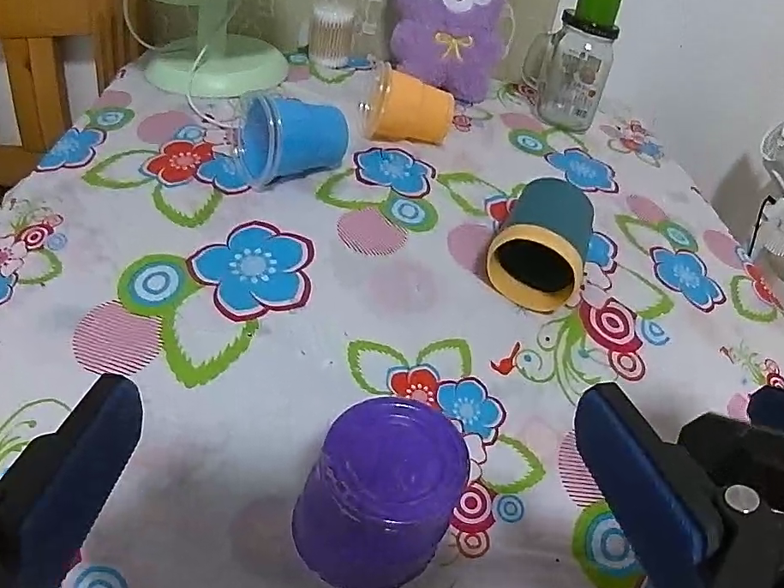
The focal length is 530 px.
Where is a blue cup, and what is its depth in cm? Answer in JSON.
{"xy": [293, 138], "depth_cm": 40.6}
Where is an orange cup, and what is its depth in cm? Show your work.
Pixel: (408, 114)
Endpoints: (396, 142), (421, 81)
Apparent span = √((421 − 396)² + (142 − 81)²) = 66 px
Physical span ≈ 6.4 cm
Distance from the camera = focal length × physical span / apparent span = 530 × 6.4 / 66 = 51.4 cm
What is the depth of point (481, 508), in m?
0.234
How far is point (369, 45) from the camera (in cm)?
69.9
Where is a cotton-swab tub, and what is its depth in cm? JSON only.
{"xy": [334, 33], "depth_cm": 64.1}
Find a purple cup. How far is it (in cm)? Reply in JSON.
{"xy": [381, 495], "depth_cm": 16.0}
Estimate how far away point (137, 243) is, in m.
0.357
